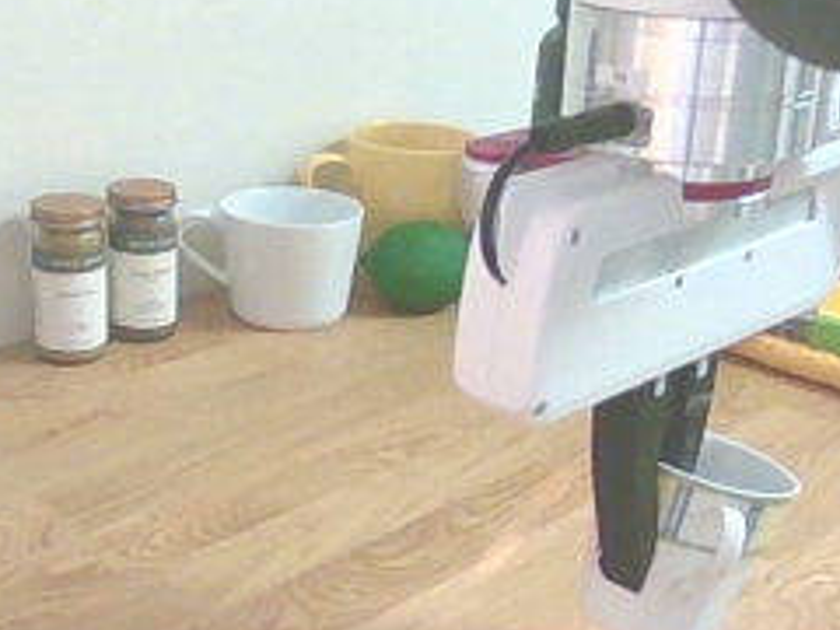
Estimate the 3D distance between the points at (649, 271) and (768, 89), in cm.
6.8
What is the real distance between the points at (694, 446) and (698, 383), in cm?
2.8
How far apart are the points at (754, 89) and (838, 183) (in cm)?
11.4
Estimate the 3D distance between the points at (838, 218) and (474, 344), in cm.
18.5
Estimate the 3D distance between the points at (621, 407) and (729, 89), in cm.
12.7
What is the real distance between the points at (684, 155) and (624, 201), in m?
0.026
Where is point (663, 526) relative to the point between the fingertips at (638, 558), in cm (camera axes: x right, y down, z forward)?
0.7, -1.4, -1.2
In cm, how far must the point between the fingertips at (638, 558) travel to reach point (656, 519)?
2.8
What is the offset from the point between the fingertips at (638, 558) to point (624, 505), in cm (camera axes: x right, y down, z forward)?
-1.1, -2.3, -2.1
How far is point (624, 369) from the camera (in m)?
0.466
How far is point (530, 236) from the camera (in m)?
0.423
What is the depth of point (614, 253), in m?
0.445
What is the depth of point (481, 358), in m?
0.445
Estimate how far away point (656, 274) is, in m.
0.461
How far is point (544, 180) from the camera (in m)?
0.427
